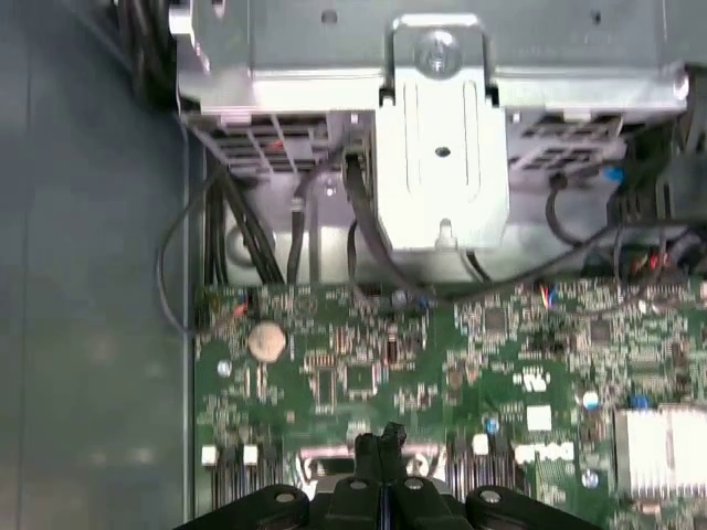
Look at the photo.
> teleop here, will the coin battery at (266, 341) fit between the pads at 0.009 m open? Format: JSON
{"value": false}
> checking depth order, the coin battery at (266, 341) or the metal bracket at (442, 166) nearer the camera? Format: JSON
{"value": "metal bracket"}
